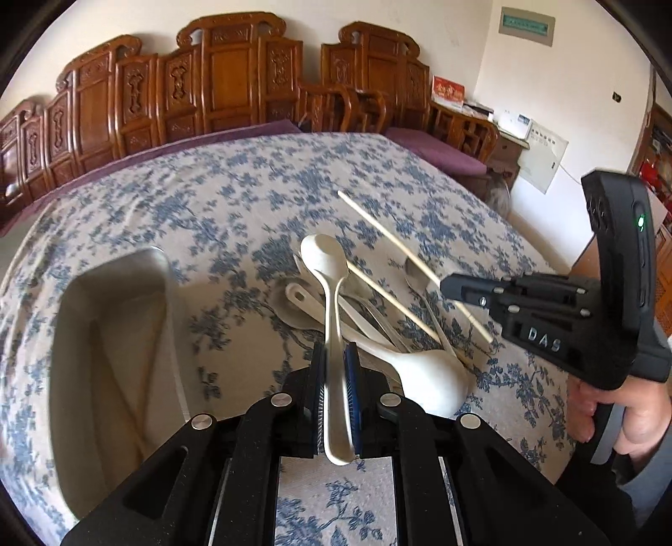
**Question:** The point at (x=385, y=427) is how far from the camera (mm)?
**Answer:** 69

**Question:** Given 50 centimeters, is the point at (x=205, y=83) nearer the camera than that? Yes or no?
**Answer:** No

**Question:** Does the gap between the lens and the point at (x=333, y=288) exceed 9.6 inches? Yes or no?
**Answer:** No

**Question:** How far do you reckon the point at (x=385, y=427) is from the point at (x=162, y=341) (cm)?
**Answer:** 19.7

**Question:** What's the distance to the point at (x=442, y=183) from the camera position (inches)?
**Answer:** 18.6

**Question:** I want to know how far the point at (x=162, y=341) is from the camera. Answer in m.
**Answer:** 0.181

